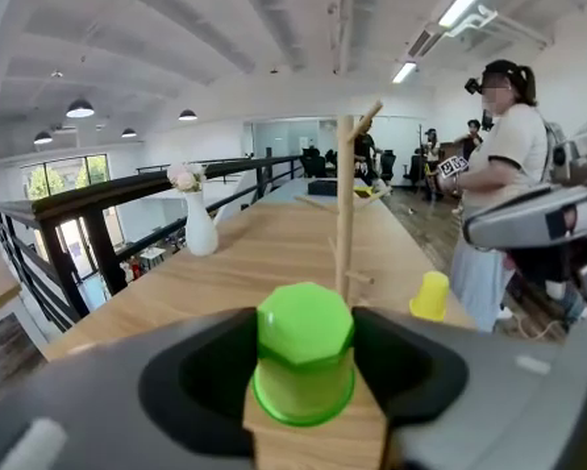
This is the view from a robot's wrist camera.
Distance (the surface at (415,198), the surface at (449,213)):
1.39 metres
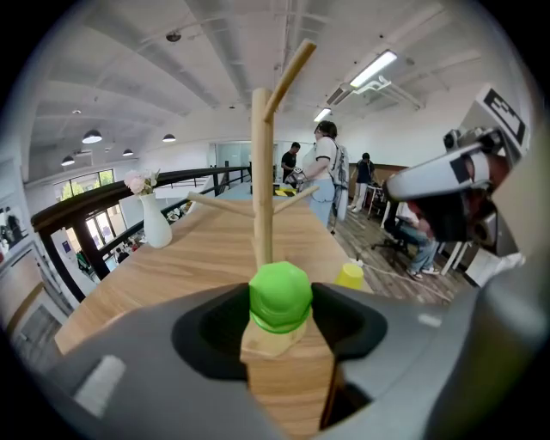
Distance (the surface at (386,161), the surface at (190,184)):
7.87 metres
